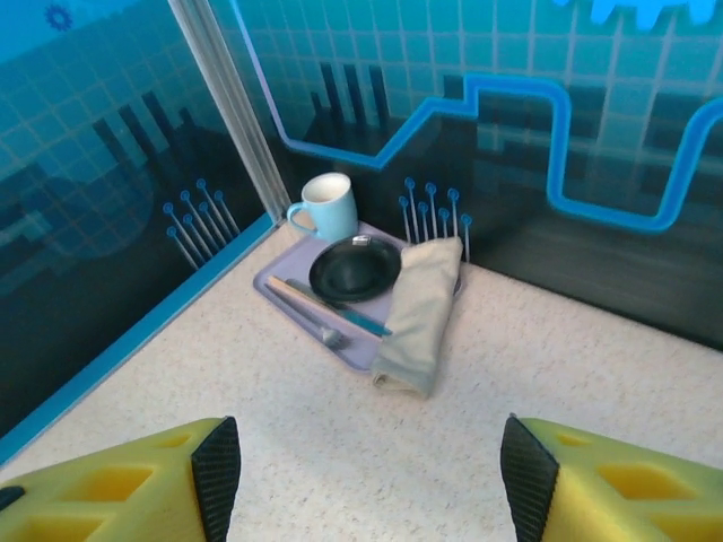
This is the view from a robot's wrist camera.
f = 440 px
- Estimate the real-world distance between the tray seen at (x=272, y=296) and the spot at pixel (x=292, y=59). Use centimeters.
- The tray seen at (x=272, y=296) and the spot at pixel (x=292, y=59) sit about 36.3 centimeters from each other.
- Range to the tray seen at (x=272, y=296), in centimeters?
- The tray seen at (x=272, y=296) appears at a camera distance of 72.8 centimeters.
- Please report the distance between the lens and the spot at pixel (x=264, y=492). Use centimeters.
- The camera is separated from the spot at pixel (x=264, y=492) by 51.0 centimeters.
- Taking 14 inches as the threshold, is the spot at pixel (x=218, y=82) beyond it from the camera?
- Yes
